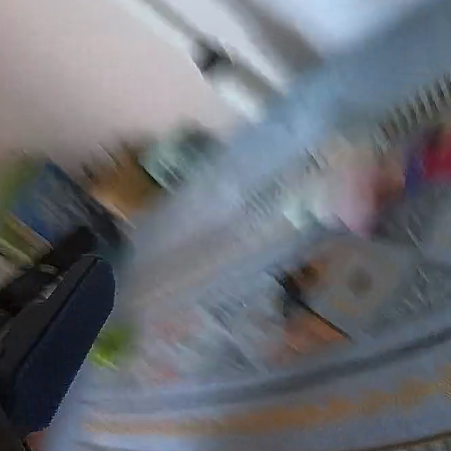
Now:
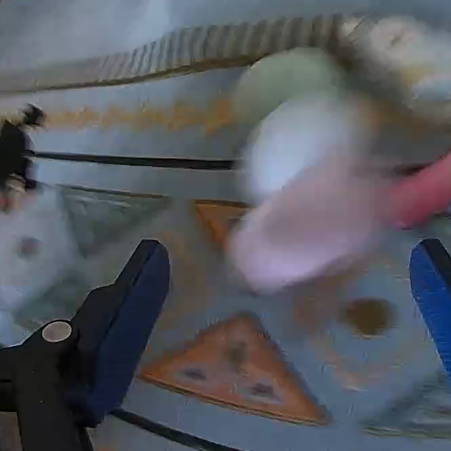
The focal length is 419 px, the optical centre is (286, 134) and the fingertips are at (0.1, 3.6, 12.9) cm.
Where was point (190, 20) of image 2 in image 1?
[252, 192]
